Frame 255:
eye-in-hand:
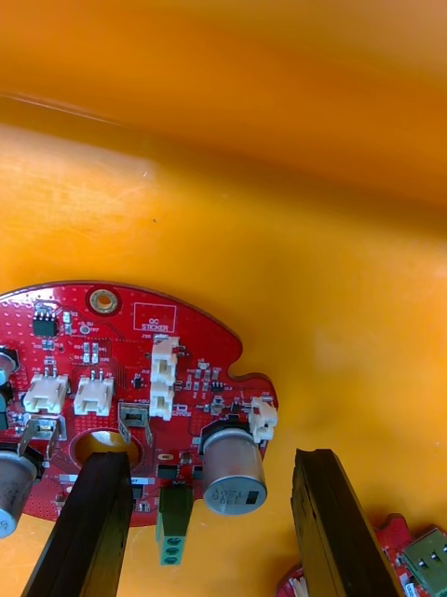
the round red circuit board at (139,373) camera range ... 93 millimetres
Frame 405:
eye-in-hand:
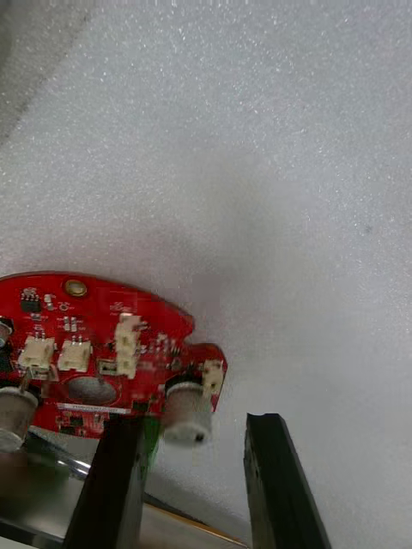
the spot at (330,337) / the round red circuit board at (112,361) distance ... 80 millimetres
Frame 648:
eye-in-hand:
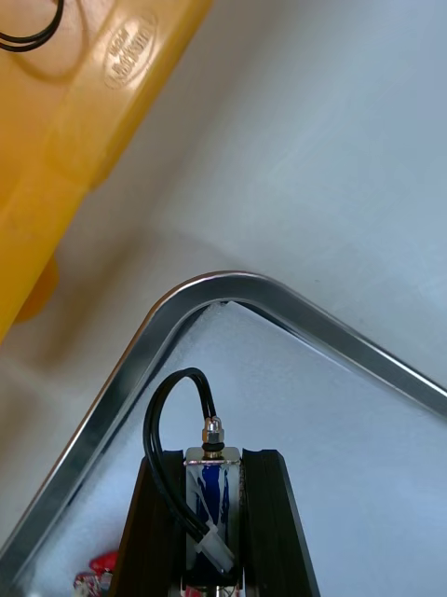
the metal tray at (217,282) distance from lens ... 141 millimetres
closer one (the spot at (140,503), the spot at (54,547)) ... the spot at (140,503)
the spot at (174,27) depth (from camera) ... 87 millimetres
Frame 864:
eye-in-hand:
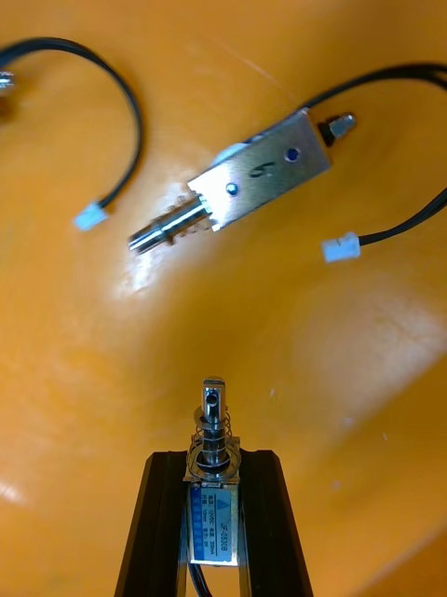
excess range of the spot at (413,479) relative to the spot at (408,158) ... 33 millimetres
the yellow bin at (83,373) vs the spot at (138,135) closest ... the spot at (138,135)
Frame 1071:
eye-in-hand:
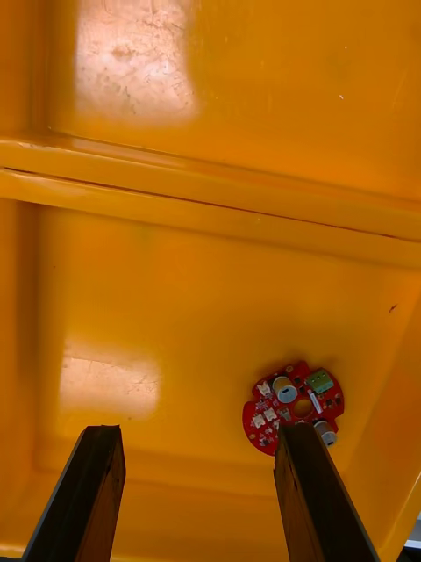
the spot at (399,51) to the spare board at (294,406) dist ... 274 millimetres
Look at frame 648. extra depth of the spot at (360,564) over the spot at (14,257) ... 116 millimetres
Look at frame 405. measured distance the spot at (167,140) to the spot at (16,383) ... 96 millimetres
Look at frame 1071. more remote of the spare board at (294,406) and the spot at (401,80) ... the spare board at (294,406)
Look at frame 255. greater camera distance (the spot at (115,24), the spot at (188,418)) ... the spot at (188,418)
